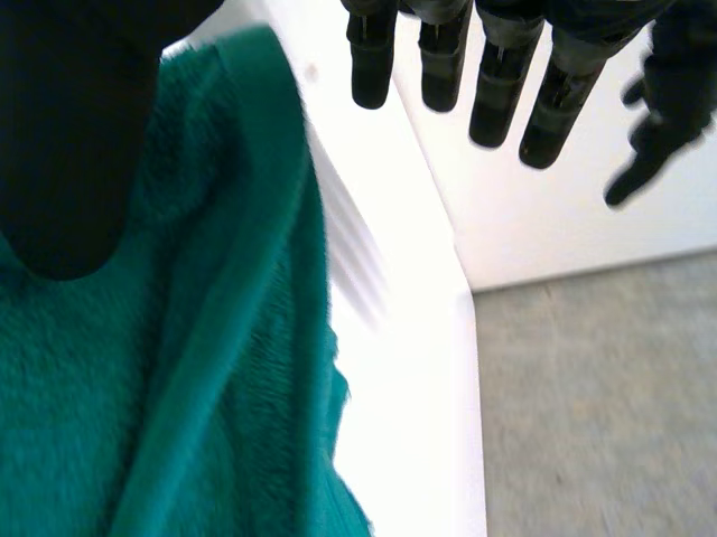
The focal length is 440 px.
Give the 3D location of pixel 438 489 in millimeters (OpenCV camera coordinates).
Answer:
(80, 215, 419)

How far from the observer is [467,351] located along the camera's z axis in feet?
2.30

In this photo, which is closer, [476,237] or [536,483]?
[536,483]

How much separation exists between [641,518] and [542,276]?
409mm

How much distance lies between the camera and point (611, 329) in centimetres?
71.1

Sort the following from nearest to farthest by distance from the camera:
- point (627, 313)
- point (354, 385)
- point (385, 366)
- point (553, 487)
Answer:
1. point (354, 385)
2. point (385, 366)
3. point (553, 487)
4. point (627, 313)

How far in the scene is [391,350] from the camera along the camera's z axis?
38.8 cm

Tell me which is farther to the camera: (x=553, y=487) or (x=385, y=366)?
(x=553, y=487)

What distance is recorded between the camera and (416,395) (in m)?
0.42

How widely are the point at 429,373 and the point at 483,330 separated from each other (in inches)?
14.54

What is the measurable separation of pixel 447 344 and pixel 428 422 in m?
0.17

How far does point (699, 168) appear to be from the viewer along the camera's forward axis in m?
0.64

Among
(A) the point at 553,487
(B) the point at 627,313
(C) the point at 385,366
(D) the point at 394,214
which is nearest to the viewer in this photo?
(C) the point at 385,366

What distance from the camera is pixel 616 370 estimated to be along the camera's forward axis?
66.0 centimetres

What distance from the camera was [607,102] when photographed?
0.59 metres

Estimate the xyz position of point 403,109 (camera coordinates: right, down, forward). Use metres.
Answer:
(0.070, -0.222, 0.626)

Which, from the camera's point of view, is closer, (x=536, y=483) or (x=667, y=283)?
(x=536, y=483)

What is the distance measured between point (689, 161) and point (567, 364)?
349 millimetres

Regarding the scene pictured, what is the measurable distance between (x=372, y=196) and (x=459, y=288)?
386mm

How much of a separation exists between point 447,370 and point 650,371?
32.8 centimetres

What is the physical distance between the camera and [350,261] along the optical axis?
34.5cm

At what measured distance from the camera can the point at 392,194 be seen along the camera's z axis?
0.49 metres

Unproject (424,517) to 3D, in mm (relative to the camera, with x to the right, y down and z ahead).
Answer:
(59, 214, 371)
